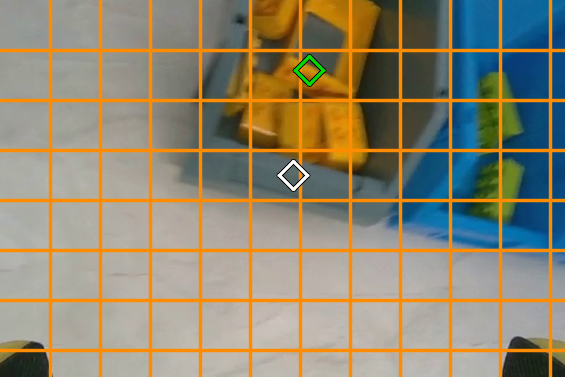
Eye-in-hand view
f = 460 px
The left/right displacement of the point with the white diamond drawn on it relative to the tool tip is 14 mm right.
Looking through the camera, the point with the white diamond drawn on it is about 318 mm away.
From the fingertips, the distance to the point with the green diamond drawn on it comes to 308 mm.
